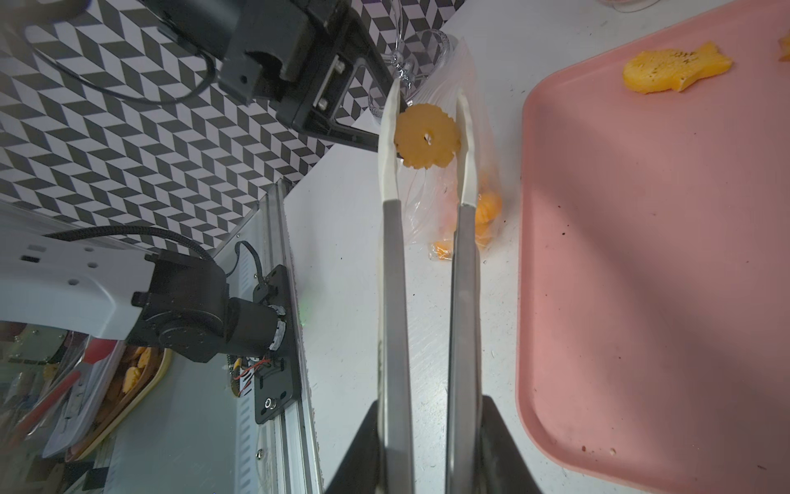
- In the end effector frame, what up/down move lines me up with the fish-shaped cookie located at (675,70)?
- Looks like 4.5 inches up.
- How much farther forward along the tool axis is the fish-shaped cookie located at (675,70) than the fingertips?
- Still 7.2 inches.
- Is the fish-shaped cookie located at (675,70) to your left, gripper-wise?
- no
